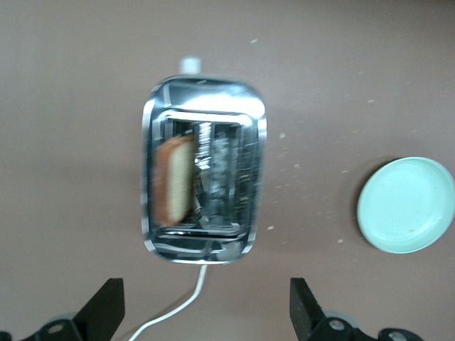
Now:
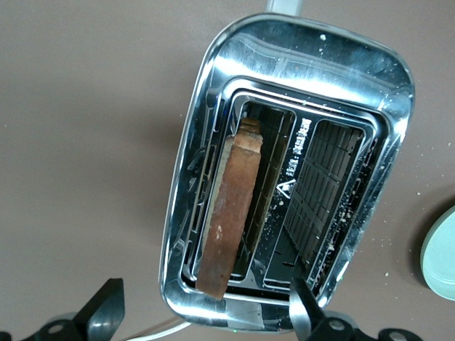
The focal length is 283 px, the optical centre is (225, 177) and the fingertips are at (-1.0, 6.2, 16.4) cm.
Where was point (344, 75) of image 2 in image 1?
[218, 98]
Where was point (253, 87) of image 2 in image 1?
[173, 113]
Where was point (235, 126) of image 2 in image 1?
[170, 135]
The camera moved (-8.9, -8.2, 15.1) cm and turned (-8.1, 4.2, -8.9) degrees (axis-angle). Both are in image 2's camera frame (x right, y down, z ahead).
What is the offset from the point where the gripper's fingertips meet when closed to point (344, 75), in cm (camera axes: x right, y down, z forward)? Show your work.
Match in image 1: (218, 98)
Lens distortion: small
Without the rotation = (218, 98) rotated by (8.1, -4.2, 8.9) degrees = (213, 51)
Parallax in x = 213 - 344 = -131 px
Pixels from centre = 213 - 225 = -12 px
Depth = (focal length × move right - pixels from centre × move ahead) / parallax = (283 × (-8.9) - (-12) × 15.1) / (-131) = (-2518.7 - (-181.2)) / (-131) = -2337.5 / (-131) = 17.8 cm
Right of the camera = (x - centre x) × depth / focal length = (344 - 225) × 17.8 / 283 = 7.5 cm
Down from the camera = (y - centre y) × depth / focal length = (75 - 177) × 17.8 / 283 = -6.4 cm
Offset = (right, down, depth) - fingertips = (7.5, -6.4, 17.8) - (-1.0, 6.2, 16.4) = (8.5, -12.6, 1.4) cm
Would closing now pinch that exact spot? no
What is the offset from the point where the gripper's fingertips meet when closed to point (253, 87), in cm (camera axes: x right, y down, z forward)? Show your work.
Match in image 1: (173, 113)
Lens distortion: small
Without the rotation = (173, 113) rotated by (8.1, -4.2, 8.9) degrees = (163, 58)
Parallax in x = 163 - 253 = -90 px
Pixels from centre = 163 - 225 = -62 px
Depth = (focal length × move right - pixels from centre × move ahead) / parallax = (283 × (-8.9) - (-62) × 15.1) / (-90) = (-2518.7 - (-936.2)) / (-90) = -1582.5 / (-90) = 17.6 cm
Right of the camera = (x - centre x) × depth / focal length = (253 - 225) × 17.6 / 283 = 1.7 cm
Down from the camera = (y - centre y) × depth / focal length = (87 - 177) × 17.6 / 283 = -5.6 cm
Offset = (right, down, depth) - fingertips = (1.7, -5.6, 17.6) - (-1.0, 6.2, 16.4) = (2.7, -11.8, 1.2) cm
Would closing now pinch that exact spot? no
